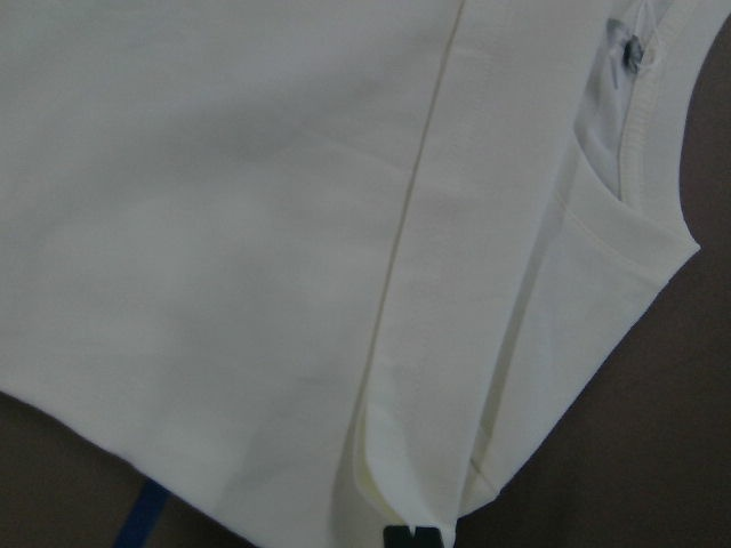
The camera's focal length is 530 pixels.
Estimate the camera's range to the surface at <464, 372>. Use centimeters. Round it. It's about 20 cm away.
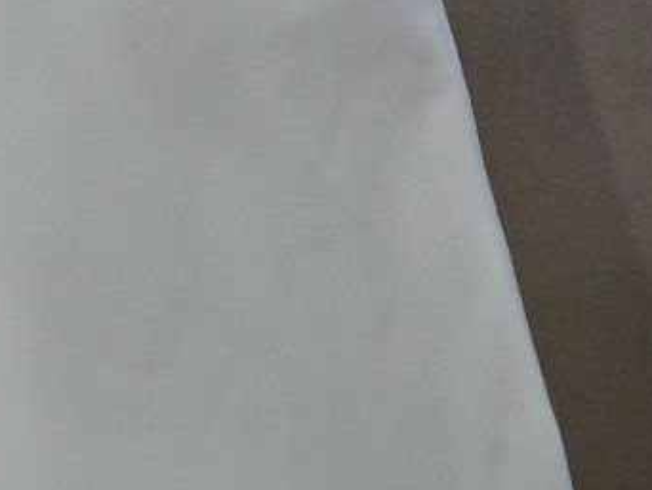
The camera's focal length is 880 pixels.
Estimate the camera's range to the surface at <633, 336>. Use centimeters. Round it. It's about 17 cm away.
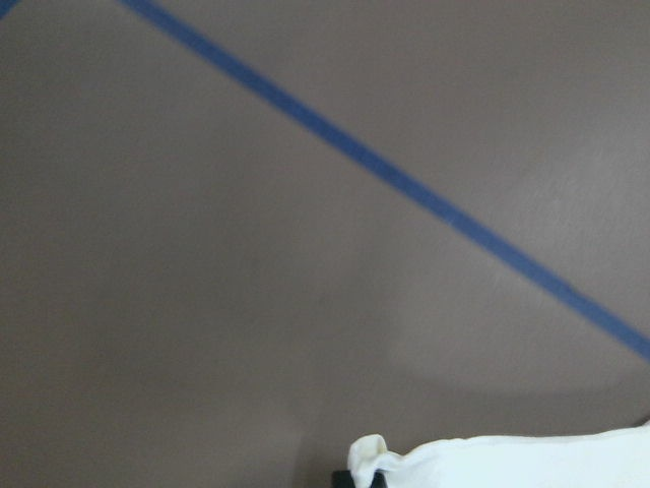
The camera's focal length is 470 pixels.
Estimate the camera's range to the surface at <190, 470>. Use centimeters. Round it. It's about 19 cm away.
